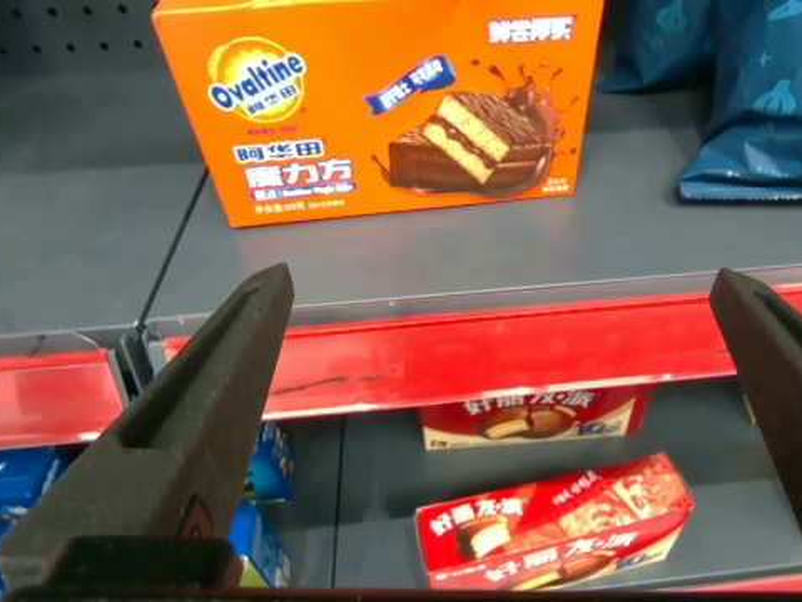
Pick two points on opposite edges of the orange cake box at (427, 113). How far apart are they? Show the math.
Physical size: about 20.3 cm
Endpoints: (189, 113), (585, 113)
Size in pixels = 585 - 189 = 396 px
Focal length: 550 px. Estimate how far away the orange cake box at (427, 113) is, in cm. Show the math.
Distance from the camera = focal length * physical size / size in pixels = 550 * 20.3 / 396 = 28.2 cm
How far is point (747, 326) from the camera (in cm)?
10.9
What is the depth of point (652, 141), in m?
0.371
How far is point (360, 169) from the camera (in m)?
0.300
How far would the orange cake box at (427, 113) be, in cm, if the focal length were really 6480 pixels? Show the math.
Distance from the camera = focal length * physical size / size in pixels = 6480 * 20.3 / 396 = 332.2 cm
